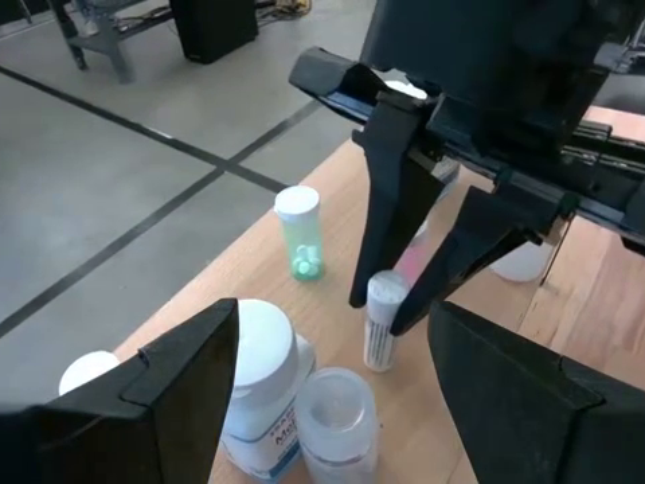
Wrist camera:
How would you describe where the white jar @ (274, 351) is, relative to the fingers, on all three gripper axes? 0.8 in left, 1.5 in down, 1.7 in forward
Estimate the left/right move needed to align the gripper with the green-filled vial. 0.5 in left
What's the along-axis gap between the gripper tips and the green-filled vial? roughly 6.2 in
